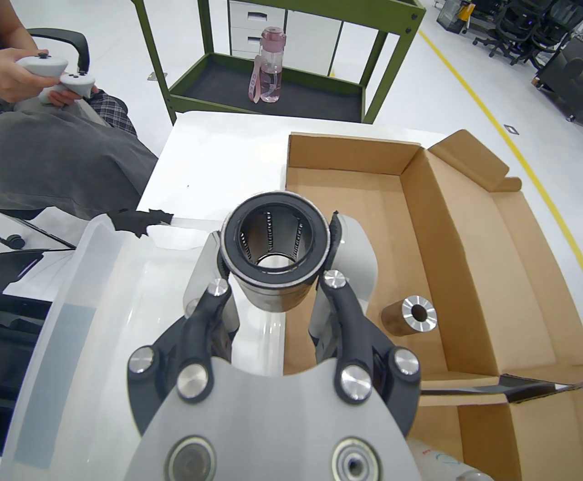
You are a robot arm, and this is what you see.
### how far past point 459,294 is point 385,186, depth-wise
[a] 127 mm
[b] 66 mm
a

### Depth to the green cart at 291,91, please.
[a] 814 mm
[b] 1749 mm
a

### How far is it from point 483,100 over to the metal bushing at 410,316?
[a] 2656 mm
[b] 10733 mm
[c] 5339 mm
a

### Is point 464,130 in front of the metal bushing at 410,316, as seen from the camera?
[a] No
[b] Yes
a

